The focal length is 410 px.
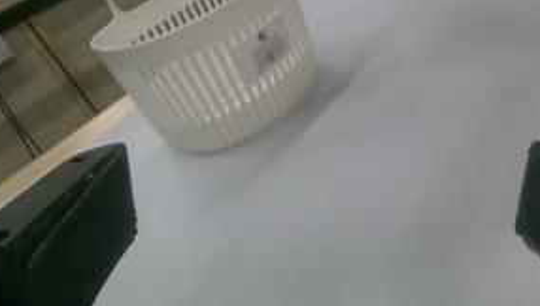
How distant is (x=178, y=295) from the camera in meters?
0.227

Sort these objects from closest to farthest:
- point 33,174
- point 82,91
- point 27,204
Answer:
point 27,204 → point 33,174 → point 82,91

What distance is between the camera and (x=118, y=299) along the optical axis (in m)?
0.241

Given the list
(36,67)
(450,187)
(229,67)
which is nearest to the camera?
(450,187)

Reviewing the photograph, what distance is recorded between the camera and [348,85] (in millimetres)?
318

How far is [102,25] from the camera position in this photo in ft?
4.677

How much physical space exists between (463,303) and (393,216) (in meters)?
0.055

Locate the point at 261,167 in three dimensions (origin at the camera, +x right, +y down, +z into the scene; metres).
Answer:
(-0.005, 0.009, 0.281)

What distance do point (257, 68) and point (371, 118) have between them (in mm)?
85

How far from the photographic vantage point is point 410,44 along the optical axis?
0.329 meters

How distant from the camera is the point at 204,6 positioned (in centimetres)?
35.7

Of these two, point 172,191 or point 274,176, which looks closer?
point 274,176

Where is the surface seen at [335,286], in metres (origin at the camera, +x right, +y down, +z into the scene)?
(0.031, 0.063, 0.196)

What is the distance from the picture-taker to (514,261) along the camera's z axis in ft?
0.566

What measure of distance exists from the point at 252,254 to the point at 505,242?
4.93 inches

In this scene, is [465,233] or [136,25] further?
[136,25]

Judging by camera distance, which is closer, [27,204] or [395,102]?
[27,204]

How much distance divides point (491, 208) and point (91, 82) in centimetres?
149.2

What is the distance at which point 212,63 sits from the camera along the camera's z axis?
10.39 inches

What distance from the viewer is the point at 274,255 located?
22.3 cm

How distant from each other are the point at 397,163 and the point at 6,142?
55.29 inches

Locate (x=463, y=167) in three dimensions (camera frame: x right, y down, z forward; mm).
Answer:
(105, 8, 218)
